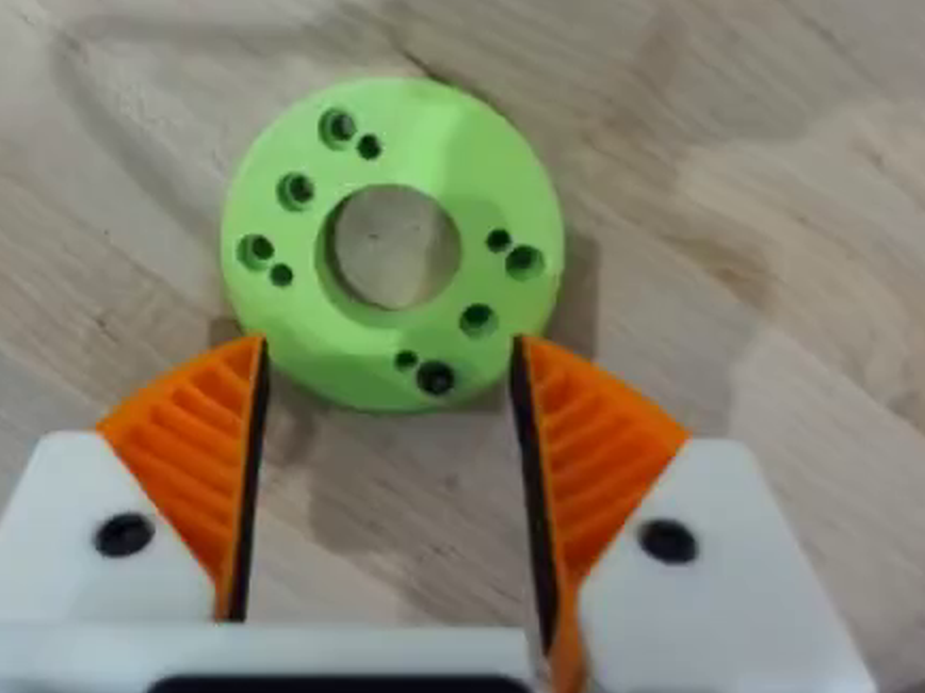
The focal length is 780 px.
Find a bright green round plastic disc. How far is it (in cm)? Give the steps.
Position in the image: (380, 131)
Endpoints: (220, 245), (561, 245)
Span in the image = 561 - 220 = 341 px
Actual span ≈ 8.8 cm
Distance from the camera = focal length · actual span / span in the image = 780 · 8.8 / 341 = 20.1 cm
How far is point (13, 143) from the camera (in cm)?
22.1
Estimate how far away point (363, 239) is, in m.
0.220
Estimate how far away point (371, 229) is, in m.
0.219
